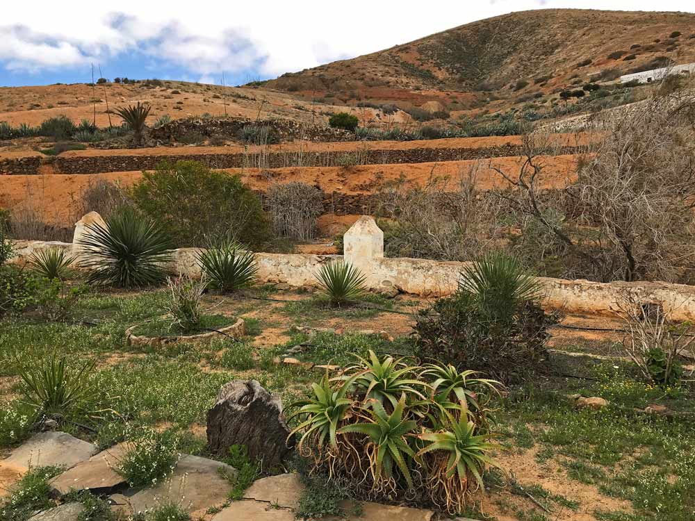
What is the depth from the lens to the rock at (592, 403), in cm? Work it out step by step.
Edge pixels: (576, 402), (608, 402)
Physical size across the view ≈ 29.2 cm
Size in the image = 608 - 576 = 32 px
Focal length ≈ 500 px
Depth = focal length · physical size / size in the image = 500 · 29.2 / 32 = 456.2 cm
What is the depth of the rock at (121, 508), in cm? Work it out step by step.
Edge pixels: (115, 493), (125, 519)
Physical size across the view ≈ 15.8 cm
Size in the image = √((125 - 115)² + (519 - 493)²) = 28 px
Depth = focal length · physical size / size in the image = 500 · 15.8 / 28 = 282.1 cm
